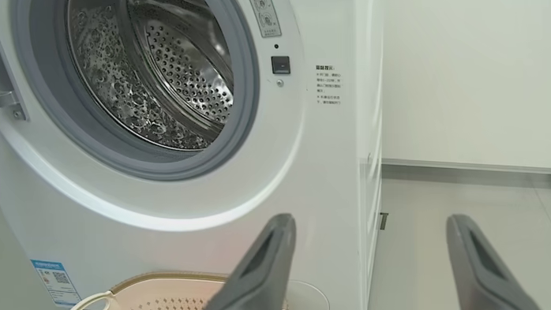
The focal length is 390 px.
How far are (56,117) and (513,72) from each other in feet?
3.000

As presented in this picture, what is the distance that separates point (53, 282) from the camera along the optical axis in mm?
708

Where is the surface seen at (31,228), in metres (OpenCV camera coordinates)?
(-0.367, 0.114, 0.659)

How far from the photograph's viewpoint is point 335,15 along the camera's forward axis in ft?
1.312

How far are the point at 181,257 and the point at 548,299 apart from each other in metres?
0.641

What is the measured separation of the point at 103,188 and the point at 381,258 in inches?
20.53

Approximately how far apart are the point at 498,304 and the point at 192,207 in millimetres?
535

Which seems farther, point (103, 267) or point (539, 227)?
point (539, 227)

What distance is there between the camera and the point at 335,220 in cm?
50.1

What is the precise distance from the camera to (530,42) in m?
0.829

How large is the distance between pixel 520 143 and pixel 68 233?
100.2 centimetres

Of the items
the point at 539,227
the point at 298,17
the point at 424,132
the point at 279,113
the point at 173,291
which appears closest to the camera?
the point at 298,17

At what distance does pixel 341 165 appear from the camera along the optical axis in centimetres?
46.6

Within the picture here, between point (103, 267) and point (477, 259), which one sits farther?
point (103, 267)

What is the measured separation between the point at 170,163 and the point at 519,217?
810 millimetres

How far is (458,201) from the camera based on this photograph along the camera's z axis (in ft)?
3.165

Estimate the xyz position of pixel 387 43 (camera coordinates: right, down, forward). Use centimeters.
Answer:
(27.2, -27.3, 94.3)

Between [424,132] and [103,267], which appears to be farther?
[424,132]

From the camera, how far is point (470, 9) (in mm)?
847

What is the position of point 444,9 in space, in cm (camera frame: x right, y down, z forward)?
(38.4, -33.9, 86.7)

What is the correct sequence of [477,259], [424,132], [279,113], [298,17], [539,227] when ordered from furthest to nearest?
[424,132], [539,227], [279,113], [298,17], [477,259]

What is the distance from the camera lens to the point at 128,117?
686 millimetres

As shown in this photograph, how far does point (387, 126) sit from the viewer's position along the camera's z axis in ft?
3.394
